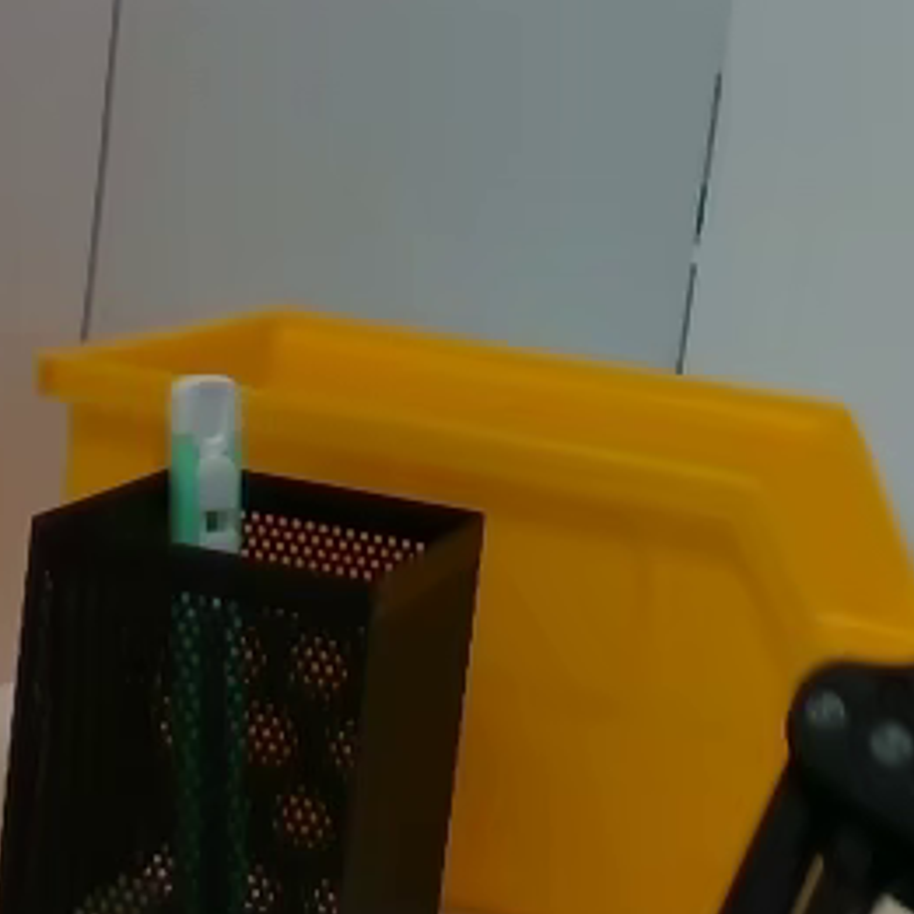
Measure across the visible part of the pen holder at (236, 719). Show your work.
True size ≈ 9.6 cm
Edge pixels: (9, 774), (448, 823)
Apparent size = √((448 - 9)² + (823 - 774)²) = 442 px
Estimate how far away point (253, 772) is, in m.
0.409
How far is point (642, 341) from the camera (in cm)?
98.1
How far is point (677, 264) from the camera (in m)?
0.998
